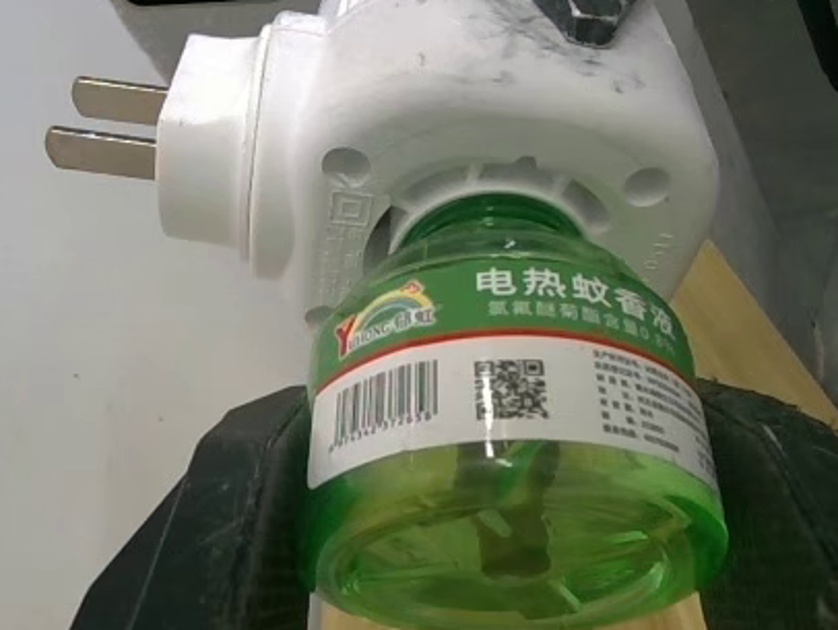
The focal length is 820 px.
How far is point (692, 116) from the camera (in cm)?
9.4
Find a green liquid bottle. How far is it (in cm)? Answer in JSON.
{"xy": [512, 478], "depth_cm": 6.5}
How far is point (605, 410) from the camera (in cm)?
6.8
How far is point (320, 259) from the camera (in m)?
0.10
